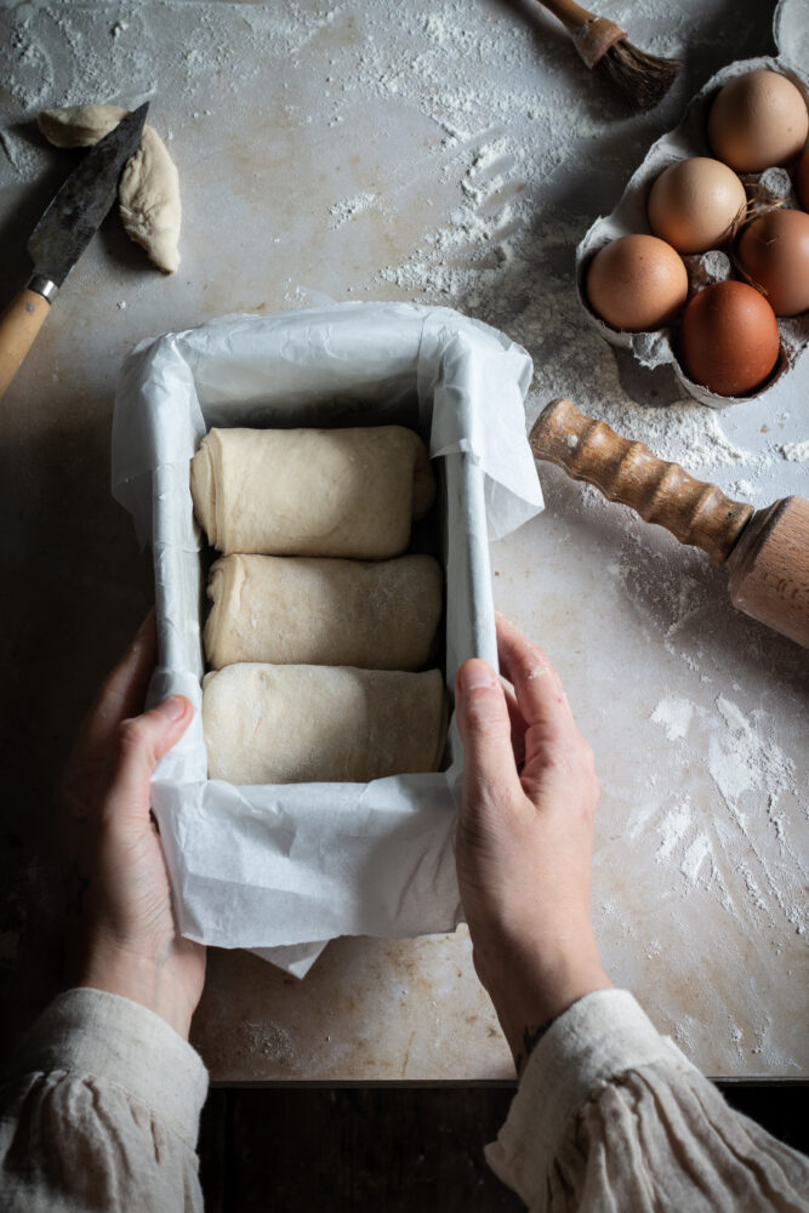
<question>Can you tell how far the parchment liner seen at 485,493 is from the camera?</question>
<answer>The distance from the camera to the parchment liner seen at 485,493 is 52.4 cm.</answer>
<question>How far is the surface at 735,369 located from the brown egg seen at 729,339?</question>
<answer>The distance of the surface at 735,369 from the brown egg seen at 729,339 is about 1.6 cm.</answer>
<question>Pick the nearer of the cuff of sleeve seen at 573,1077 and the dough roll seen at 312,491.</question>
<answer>From the camera's viewpoint, the closer of the cuff of sleeve seen at 573,1077 and the dough roll seen at 312,491 is the cuff of sleeve.</answer>
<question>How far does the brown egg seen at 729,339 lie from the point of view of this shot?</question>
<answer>From the lens, the brown egg seen at 729,339 is about 55.9 cm away.</answer>
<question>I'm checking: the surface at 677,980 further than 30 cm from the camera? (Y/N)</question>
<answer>Y</answer>
